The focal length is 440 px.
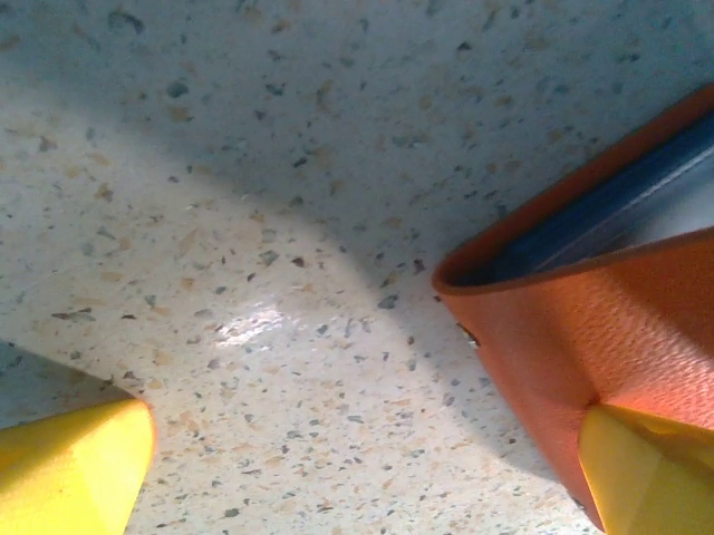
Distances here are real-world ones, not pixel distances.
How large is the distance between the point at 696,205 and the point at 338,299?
78 mm

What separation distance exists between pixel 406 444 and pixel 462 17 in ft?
0.32

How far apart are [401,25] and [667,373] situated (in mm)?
84

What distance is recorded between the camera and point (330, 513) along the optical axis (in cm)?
11.8

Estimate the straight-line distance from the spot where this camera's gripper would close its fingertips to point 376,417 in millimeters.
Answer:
13

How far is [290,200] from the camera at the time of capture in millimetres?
78

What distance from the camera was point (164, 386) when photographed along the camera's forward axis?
90 millimetres

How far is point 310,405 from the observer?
100mm

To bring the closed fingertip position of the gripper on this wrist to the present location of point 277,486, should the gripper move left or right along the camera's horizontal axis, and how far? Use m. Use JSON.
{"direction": "left", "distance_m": 0.022}

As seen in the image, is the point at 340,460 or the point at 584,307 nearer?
the point at 584,307

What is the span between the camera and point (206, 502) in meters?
0.11

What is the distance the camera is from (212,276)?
8.1 centimetres

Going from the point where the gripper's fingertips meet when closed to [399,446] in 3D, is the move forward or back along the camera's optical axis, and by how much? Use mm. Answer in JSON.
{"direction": "forward", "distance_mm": 18}

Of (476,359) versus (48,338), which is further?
(476,359)

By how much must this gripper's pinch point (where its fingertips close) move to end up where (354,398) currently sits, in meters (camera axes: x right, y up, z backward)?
(-0.002, 0.004, -0.008)

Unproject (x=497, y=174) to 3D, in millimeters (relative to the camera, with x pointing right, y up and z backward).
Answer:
(27, 18, -83)

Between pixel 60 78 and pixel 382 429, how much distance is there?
3.75 inches

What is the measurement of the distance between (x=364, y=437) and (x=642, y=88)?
9.6cm

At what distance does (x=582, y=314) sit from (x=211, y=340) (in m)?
0.07

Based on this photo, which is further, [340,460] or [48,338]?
[340,460]

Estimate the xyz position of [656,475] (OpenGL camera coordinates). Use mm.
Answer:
(49, -34, -70)

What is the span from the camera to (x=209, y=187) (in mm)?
74

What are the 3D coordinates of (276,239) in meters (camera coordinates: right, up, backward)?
(-0.015, 0.005, -0.080)

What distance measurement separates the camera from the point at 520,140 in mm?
81

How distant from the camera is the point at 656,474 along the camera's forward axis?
70mm
